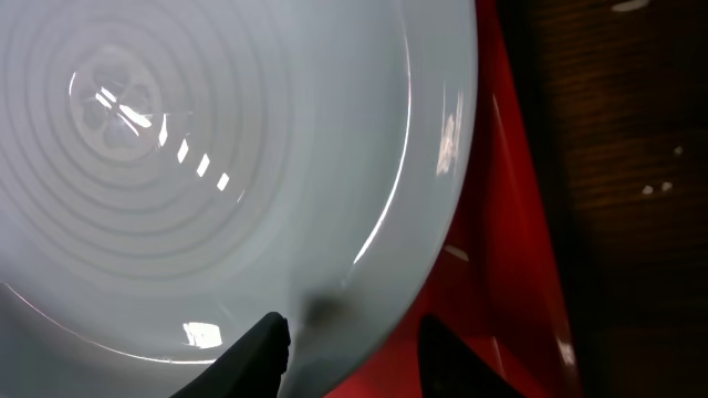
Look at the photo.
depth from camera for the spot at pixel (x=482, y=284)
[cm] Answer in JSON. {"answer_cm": 9.6}
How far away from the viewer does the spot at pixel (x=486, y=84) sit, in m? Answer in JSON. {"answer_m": 0.085}
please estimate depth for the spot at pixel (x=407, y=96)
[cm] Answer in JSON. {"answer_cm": 9.0}
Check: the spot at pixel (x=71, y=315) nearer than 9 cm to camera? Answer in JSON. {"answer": false}
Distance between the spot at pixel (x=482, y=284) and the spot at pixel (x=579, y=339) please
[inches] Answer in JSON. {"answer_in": 1.2}
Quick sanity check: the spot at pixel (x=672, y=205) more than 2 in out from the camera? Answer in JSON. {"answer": true}
